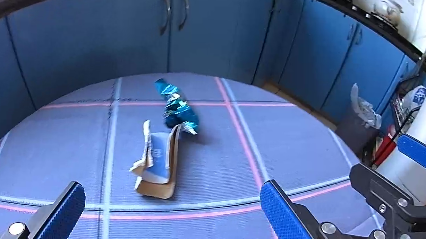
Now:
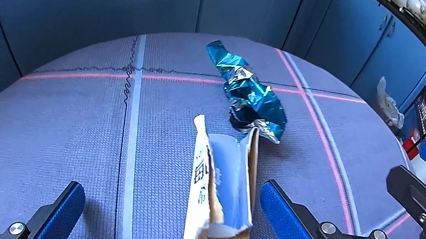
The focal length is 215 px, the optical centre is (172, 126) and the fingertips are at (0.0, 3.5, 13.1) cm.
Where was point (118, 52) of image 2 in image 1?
[103, 90]
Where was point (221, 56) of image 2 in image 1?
[164, 87]
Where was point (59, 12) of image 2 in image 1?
[62, 61]
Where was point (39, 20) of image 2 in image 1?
[47, 67]
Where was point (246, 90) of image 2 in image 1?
[176, 105]
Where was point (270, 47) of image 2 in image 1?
[209, 76]
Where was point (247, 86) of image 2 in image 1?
[176, 103]
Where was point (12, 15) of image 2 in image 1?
[28, 64]
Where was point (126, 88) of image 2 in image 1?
[109, 111]
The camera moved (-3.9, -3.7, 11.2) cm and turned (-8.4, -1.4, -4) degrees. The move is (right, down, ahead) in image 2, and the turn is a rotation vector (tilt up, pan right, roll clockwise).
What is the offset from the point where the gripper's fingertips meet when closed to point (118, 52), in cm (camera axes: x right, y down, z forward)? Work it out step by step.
Match in image 1: (103, 90)
Lens distortion: small
Without the rotation = (103, 90) rotated by (8.4, 1.4, 4) degrees = (110, 52)
Shift in x = 110 − 118 = -8 px, too small to triangulate
Depth ≈ 19.5 cm
Right of the camera ≈ -5.2 cm
Down from the camera ≈ -7.2 cm
Offset = (right, down, depth) − fingertips = (-5.2, -7.2, 19.5) − (0.0, 3.5, 13.1) = (-5.2, -10.7, 6.4) cm
Is that point where the fingertips would close? no
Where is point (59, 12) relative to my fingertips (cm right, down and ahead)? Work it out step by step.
Match in image 1: (62, 61)
Lens distortion: too large to triangulate
Depth ≈ 23.0 cm
Right of the camera ≈ -15.1 cm
Down from the camera ≈ -15.4 cm
Offset = (right, down, depth) − fingertips = (-15.1, -15.4, 23.0) − (0.0, 3.5, 13.1) = (-15.1, -18.9, 9.9) cm
Is that point where the fingertips would close? no
